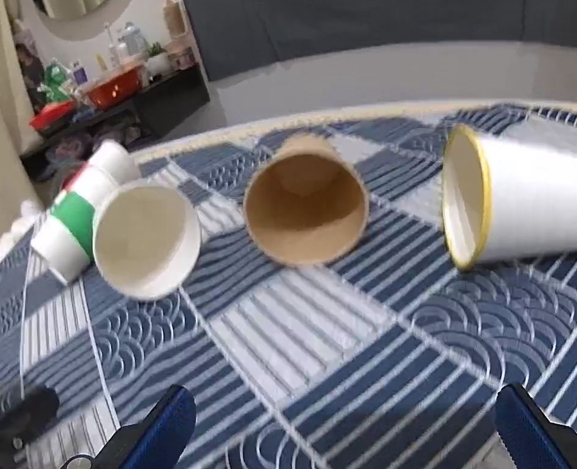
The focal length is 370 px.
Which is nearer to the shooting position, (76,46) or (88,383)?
(88,383)

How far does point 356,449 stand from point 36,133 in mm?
1381

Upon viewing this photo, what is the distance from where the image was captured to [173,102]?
964 mm

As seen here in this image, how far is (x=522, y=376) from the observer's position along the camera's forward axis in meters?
0.13

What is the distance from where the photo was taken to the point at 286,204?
25.6cm

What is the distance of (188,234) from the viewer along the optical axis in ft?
0.82

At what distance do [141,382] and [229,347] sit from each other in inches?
2.17

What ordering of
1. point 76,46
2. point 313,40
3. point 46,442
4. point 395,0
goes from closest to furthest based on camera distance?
point 46,442 < point 395,0 < point 313,40 < point 76,46

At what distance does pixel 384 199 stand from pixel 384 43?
0.80 metres

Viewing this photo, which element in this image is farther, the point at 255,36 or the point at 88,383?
the point at 255,36

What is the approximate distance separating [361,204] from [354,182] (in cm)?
1.4

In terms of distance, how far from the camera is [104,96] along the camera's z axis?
830 mm

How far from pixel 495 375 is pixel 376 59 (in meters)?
0.96

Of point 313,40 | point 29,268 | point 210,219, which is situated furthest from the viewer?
point 313,40

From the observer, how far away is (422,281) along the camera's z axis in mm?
188

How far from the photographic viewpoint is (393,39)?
863 millimetres

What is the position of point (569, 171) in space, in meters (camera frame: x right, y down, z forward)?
(0.136, -0.037, 0.144)

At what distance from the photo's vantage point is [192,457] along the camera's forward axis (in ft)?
0.46

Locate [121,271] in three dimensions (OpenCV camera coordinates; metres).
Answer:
(-0.109, 0.021, 0.225)

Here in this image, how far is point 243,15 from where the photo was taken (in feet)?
3.04

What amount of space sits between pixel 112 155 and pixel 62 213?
0.367 feet

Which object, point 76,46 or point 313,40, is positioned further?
point 76,46

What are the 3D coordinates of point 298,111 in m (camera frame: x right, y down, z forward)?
(0.023, -0.368, 1.072)
